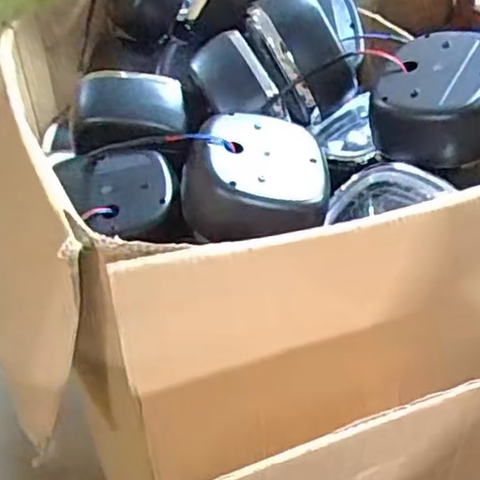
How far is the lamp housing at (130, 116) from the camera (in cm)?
71.2
